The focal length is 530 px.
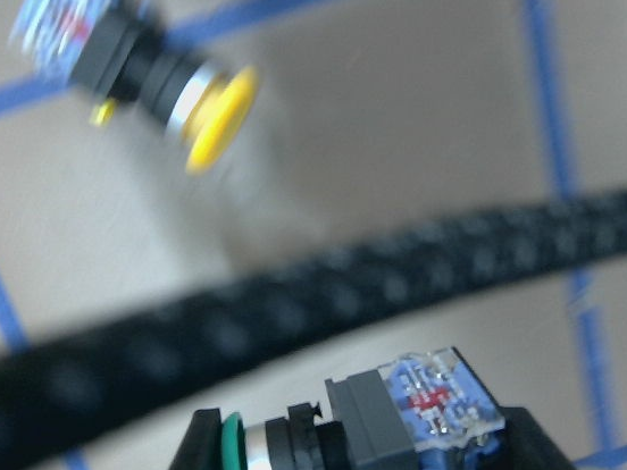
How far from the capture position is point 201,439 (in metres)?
0.13

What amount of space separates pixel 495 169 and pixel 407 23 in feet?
0.23

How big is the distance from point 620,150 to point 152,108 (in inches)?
7.41

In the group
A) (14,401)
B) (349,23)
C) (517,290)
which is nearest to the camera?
(14,401)

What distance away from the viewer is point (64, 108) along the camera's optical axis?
0.21 meters

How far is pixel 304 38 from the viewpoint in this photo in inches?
8.12

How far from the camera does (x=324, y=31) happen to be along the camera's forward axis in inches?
8.10

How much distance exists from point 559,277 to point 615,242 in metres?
0.03

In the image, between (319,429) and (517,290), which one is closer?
(319,429)

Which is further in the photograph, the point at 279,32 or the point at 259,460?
the point at 279,32

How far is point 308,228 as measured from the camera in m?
0.22

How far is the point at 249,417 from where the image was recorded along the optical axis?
0.798 feet

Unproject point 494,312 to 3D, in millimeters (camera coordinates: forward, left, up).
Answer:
(235, -81, -35)

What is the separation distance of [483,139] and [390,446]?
0.457 feet

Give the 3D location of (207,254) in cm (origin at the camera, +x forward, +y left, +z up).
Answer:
(22.5, 4.5, -0.8)

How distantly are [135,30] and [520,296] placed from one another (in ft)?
0.62

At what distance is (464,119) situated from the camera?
215 mm

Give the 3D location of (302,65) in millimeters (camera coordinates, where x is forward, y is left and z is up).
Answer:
(208, 4, 67)

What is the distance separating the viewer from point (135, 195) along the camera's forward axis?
0.716 ft

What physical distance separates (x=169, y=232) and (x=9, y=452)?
0.10 metres

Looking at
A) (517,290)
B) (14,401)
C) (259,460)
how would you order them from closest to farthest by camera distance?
1. (259,460)
2. (14,401)
3. (517,290)

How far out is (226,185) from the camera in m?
0.22

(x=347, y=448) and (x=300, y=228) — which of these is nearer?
(x=347, y=448)
